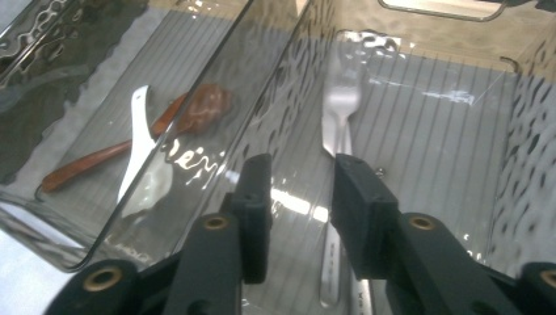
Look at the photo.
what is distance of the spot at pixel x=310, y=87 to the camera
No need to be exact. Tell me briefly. Maybe 24cm.
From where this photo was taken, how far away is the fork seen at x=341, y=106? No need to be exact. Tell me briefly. Around 23cm.
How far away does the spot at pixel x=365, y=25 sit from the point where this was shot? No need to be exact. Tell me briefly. About 25cm.
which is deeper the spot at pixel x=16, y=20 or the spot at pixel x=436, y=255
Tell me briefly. The spot at pixel x=16, y=20 is more distant.
